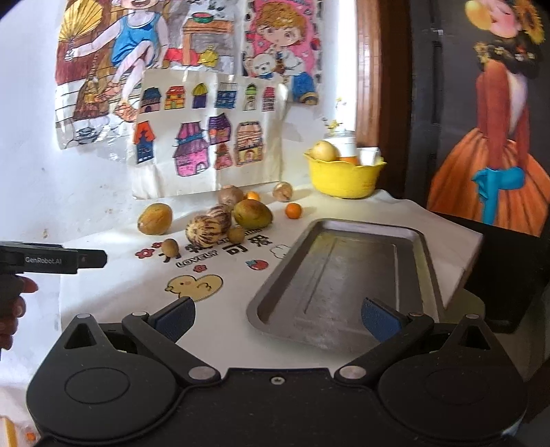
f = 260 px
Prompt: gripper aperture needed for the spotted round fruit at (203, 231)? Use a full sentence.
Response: In reality, the spotted round fruit at (203, 231) is 5.3 cm wide.

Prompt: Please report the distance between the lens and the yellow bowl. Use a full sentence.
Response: Seen from the camera, the yellow bowl lies at a depth of 56.9 cm.

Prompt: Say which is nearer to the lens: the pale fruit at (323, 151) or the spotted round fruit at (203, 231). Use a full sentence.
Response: In the comparison between the pale fruit at (323, 151) and the spotted round fruit at (203, 231), the closer to the camera is the spotted round fruit.

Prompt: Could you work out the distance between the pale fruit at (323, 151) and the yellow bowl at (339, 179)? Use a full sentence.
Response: The estimated distance from the yellow bowl at (339, 179) to the pale fruit at (323, 151) is 7.4 cm.

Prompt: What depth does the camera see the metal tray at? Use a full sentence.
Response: Measured from the camera, the metal tray is 28.0 cm away.

